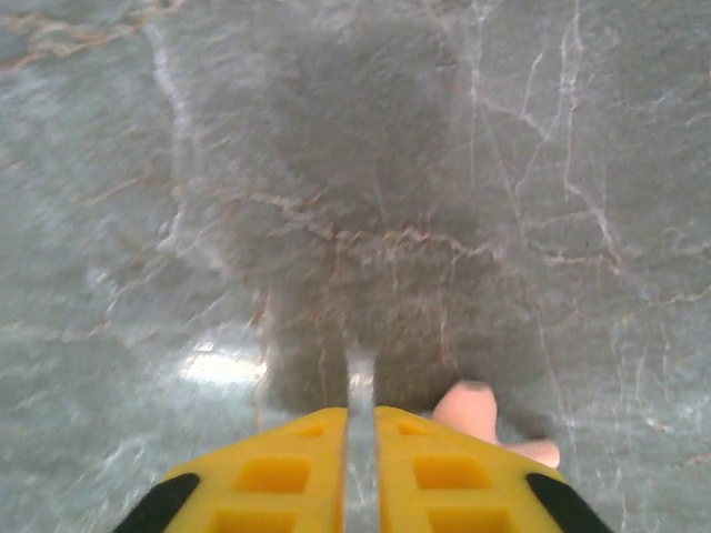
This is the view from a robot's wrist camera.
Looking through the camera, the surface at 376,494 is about 11 cm away.
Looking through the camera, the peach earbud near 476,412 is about 9 cm away.
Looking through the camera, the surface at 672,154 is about 8 cm away.
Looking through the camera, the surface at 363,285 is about 9 cm away.
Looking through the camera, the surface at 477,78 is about 7 cm away.
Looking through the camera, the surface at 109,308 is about 9 cm away.
